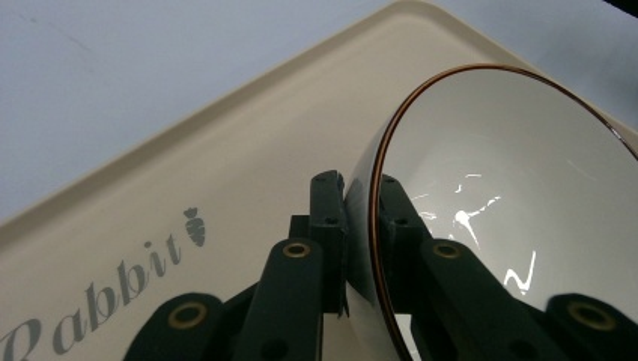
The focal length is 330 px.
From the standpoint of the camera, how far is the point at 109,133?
0.565 ft

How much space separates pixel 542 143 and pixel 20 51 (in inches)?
10.55

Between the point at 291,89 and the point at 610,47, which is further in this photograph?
the point at 610,47

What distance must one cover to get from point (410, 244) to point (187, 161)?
0.137m

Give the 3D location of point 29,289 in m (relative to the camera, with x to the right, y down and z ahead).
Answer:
(-0.116, 0.044, 0.130)

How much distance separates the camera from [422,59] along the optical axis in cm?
24.5

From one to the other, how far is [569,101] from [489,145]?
26 mm

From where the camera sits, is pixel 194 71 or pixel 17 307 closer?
pixel 17 307

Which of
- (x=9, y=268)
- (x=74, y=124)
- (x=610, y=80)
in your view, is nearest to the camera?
(x=9, y=268)

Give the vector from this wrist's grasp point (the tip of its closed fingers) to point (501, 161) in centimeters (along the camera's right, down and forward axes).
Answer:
(5.5, -1.4, 0.2)

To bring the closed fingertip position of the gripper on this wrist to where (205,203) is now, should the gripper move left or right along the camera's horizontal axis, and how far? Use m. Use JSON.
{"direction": "left", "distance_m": 0.065}

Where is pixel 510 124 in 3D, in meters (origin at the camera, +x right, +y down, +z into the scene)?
(0.065, -0.019, 0.110)

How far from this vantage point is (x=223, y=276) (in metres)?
0.145

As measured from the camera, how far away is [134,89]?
189 mm

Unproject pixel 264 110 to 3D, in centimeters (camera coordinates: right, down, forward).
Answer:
(-3.3, -4.2, 19.5)

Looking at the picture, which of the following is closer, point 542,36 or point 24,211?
point 24,211

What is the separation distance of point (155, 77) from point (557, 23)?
0.353 m

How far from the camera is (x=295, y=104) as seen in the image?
7.93 inches

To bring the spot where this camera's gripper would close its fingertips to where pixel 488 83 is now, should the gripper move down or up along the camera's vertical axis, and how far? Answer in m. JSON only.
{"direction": "up", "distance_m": 0.038}

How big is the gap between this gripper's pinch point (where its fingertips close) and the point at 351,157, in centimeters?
7.9

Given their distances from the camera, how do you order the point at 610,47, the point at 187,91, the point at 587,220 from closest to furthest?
the point at 587,220, the point at 187,91, the point at 610,47

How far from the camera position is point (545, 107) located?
0.105m

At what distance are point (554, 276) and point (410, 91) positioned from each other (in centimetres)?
15.0

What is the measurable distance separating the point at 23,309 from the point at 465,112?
0.591ft

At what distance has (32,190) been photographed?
0.496 ft

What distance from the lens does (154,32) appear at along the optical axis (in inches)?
8.42

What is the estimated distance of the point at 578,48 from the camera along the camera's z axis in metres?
0.291
